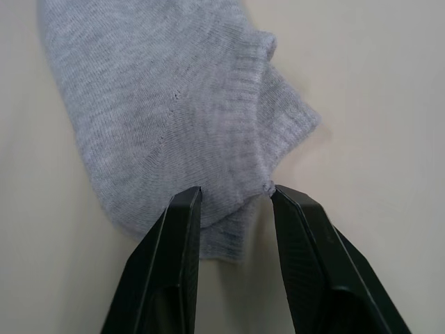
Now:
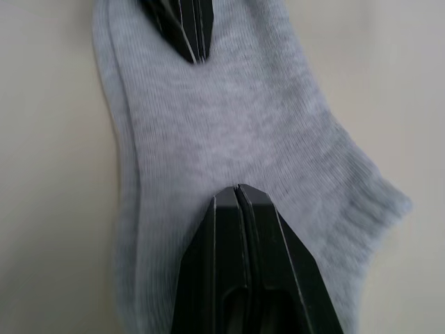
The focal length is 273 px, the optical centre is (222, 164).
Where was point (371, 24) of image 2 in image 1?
out of view
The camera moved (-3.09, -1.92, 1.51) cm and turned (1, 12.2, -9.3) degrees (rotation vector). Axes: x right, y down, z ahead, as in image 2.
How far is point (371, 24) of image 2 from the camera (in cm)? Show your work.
In image 1: out of view, so can't triangulate
Depth: about 14.1 cm
